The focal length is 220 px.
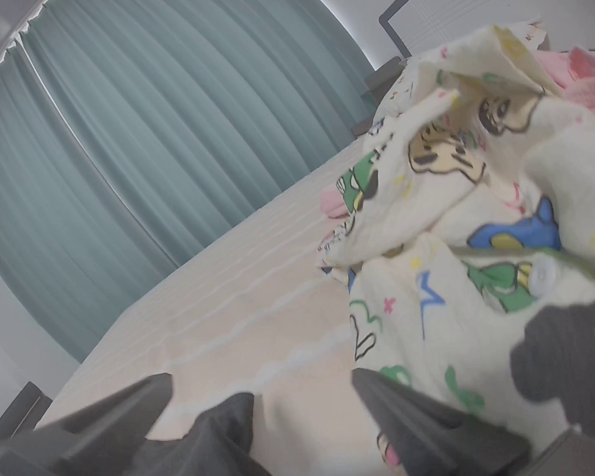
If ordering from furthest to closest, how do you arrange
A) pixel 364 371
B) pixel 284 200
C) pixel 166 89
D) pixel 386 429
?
pixel 166 89, pixel 284 200, pixel 364 371, pixel 386 429

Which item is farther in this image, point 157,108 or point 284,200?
point 157,108

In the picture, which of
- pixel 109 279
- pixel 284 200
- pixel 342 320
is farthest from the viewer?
pixel 109 279

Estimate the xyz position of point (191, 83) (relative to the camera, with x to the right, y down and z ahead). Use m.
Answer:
(-0.554, -0.898, 1.040)

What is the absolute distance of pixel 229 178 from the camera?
4.054 feet

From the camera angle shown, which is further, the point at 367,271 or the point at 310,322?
the point at 310,322

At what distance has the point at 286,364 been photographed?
0.454ft

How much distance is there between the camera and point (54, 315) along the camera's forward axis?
1.157 metres

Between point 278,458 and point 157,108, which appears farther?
point 157,108

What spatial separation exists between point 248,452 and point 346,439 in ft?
0.192

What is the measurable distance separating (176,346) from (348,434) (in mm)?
259

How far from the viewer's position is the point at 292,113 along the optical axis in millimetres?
1222

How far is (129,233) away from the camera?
3.911 feet

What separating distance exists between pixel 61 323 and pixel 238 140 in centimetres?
220.1

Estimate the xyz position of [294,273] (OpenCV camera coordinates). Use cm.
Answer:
(-0.3, 4.0, 24.9)

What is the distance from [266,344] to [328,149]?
4.361 ft

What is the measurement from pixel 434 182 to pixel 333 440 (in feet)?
0.422

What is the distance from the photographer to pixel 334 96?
1255 mm

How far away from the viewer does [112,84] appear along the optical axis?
899 mm

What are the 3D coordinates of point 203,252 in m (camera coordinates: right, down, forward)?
(-0.379, 0.057, 0.849)

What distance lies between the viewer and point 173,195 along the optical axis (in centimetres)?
118.6

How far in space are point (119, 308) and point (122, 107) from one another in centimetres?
144.1

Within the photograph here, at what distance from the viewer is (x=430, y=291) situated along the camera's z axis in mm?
69
